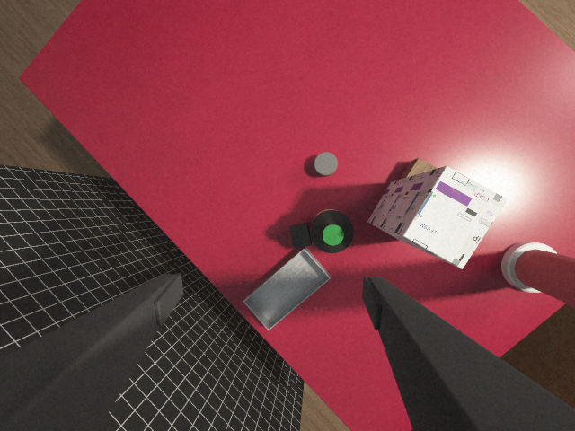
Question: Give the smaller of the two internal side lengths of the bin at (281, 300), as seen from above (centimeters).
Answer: 7

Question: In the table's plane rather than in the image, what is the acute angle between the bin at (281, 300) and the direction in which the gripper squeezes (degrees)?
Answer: 42

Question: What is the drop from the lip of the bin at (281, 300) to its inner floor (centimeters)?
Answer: 3

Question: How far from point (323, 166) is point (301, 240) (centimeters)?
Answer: 14

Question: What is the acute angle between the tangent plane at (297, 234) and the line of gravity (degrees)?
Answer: 90

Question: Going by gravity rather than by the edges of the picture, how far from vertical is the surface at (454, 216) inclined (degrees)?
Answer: 90

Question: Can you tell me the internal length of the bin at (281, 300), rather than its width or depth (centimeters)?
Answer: 16

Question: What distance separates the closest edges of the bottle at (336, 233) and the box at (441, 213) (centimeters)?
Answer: 4

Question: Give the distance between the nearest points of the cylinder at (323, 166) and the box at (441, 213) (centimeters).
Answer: 10

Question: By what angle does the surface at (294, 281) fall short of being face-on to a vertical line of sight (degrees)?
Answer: 0

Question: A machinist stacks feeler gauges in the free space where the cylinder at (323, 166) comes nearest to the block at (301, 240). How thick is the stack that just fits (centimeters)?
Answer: 9

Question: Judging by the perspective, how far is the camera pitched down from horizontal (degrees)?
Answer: 83

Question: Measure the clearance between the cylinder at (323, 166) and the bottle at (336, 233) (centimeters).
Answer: 6

